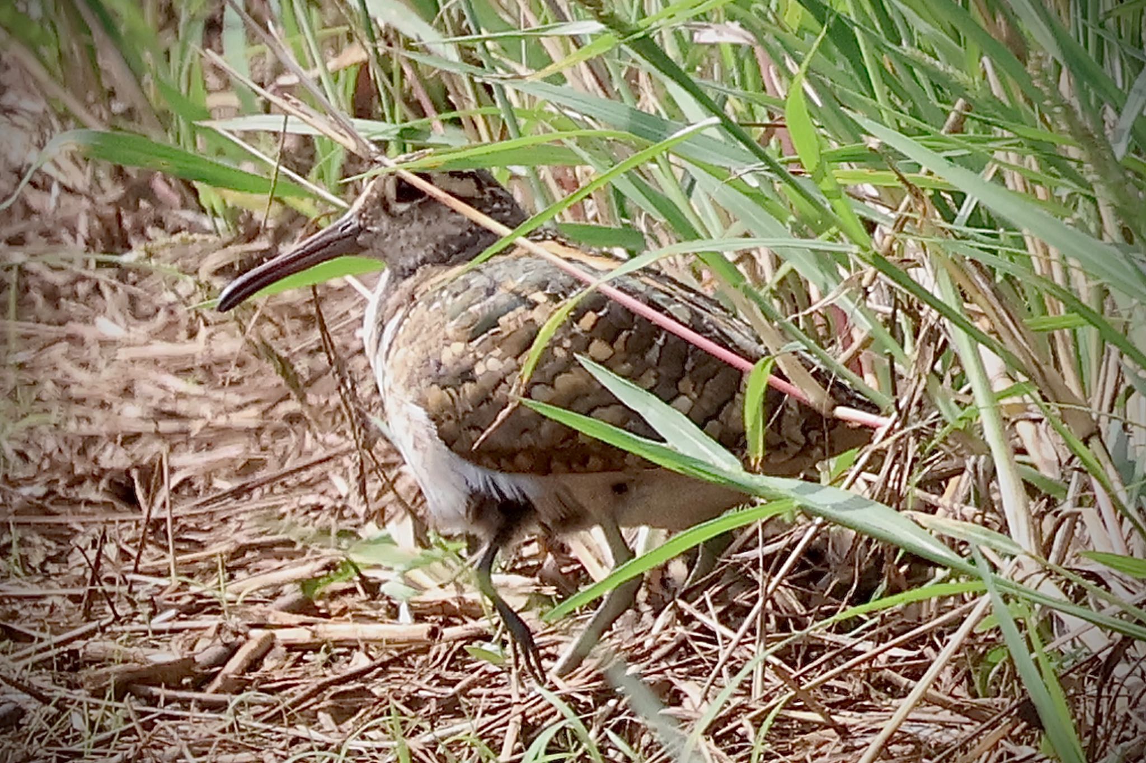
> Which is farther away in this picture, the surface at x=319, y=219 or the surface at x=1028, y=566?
the surface at x=319, y=219
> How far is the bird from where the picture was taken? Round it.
55 cm
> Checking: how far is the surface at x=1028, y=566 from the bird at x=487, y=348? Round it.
16 cm
